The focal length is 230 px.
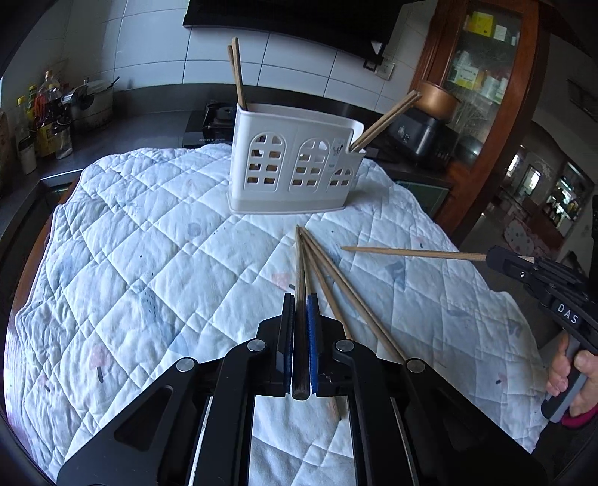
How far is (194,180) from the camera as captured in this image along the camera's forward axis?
1.138 feet

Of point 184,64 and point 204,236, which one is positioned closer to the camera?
point 204,236

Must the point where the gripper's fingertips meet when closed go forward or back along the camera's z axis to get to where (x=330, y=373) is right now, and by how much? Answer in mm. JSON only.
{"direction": "back", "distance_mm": 60}

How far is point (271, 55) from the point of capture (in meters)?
0.73

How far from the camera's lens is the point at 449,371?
7.78 inches

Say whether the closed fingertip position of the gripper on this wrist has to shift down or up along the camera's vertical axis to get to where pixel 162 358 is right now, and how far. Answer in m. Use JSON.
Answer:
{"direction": "down", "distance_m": 0.064}

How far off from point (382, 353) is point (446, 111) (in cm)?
100.3

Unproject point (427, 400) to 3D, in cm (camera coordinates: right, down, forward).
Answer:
(3.8, 4.8, 4.9)

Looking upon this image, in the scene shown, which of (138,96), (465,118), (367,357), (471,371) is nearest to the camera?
(367,357)

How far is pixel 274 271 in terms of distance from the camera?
0.25m

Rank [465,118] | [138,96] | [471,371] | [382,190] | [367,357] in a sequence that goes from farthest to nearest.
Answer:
[465,118] > [138,96] > [382,190] > [471,371] > [367,357]

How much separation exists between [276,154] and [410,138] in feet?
2.72

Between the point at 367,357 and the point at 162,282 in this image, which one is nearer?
the point at 367,357

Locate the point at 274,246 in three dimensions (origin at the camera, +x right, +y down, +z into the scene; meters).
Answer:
(-0.034, 0.005, 0.283)

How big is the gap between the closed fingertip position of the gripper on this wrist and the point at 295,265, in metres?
0.14

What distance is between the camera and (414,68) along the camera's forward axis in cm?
93.2

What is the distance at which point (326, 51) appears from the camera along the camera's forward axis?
78.0 cm

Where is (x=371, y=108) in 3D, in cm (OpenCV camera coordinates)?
(38.1, -73.2, 107.2)

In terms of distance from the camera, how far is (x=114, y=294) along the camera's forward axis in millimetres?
174

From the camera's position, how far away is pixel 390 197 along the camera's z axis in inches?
18.86

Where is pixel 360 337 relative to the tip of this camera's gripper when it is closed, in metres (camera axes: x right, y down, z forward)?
(0.060, 0.063, 0.085)

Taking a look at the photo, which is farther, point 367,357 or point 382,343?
point 382,343

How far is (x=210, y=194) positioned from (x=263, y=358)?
0.30 metres

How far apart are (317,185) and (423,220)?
0.26 metres

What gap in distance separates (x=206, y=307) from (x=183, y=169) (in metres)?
0.29

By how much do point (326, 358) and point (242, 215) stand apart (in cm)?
26.7

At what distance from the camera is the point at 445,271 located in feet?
1.10
